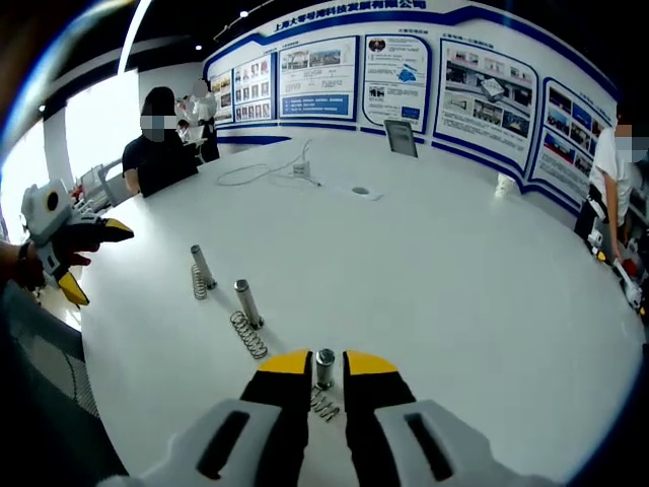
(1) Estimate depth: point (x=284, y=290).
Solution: roughly 231 mm
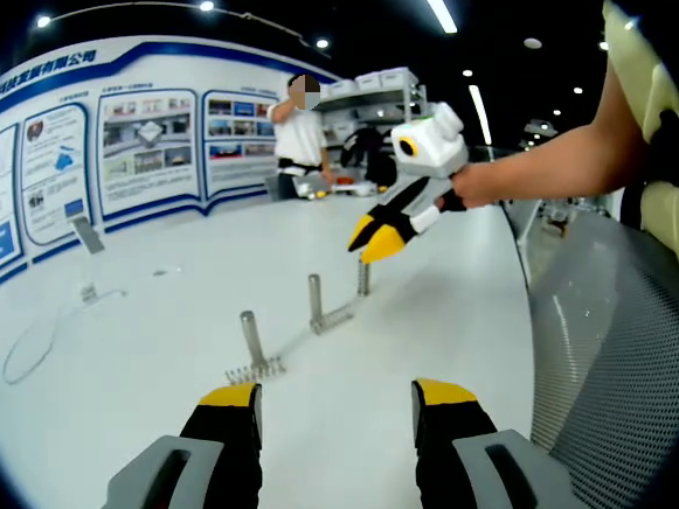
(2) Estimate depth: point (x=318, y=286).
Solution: roughly 245 mm
